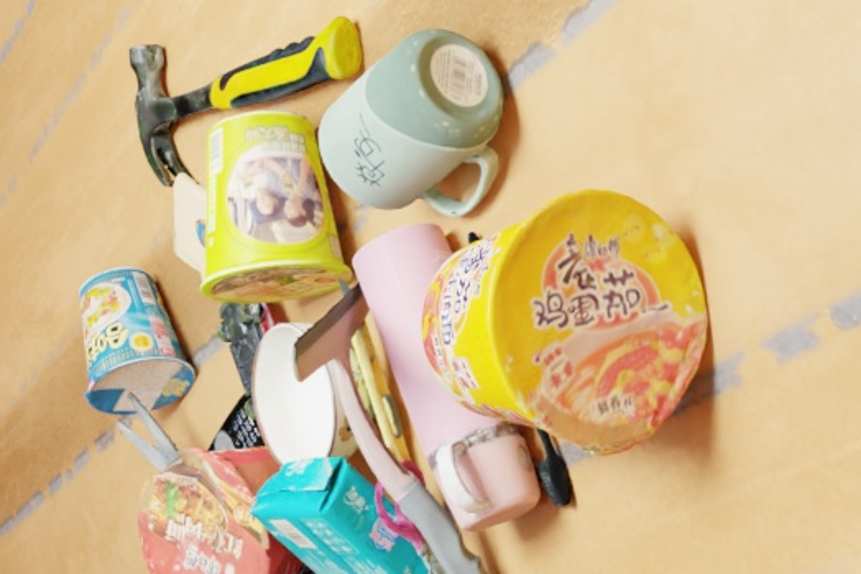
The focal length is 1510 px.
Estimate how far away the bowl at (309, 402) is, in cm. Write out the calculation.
Edge pixels: (277, 324), (313, 459)
True size across the line of sight ~ 10.4 cm
Apparent size = sqrt((313 - 277)**2 + (459 - 324)**2) = 140 px
Distance from the camera = focal length * true size / apparent size = 1510 * 10.4 / 140 = 112.2 cm
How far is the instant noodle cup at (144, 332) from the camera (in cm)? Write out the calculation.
Edge pixels: (130, 267), (130, 415)
True size across the line of sight ~ 13.4 cm
Apparent size = 415 - 267 = 148 px
Distance from the camera = focal length * true size / apparent size = 1510 * 13.4 / 148 = 136.7 cm
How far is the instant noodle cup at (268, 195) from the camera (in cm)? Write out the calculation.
Edge pixels: (277, 111), (277, 302)
True size across the line of sight ~ 14.1 cm
Apparent size = 302 - 111 = 191 px
Distance from the camera = focal length * true size / apparent size = 1510 * 14.1 / 191 = 111.5 cm
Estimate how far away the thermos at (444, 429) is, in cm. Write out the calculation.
Edge pixels: (396, 227), (497, 524)
True size across the line of sight ~ 20.3 cm
Apparent size = sqrt((497 - 396)**2 + (524 - 227)**2) = 314 px
Distance from the camera = focal length * true size / apparent size = 1510 * 20.3 / 314 = 97.6 cm
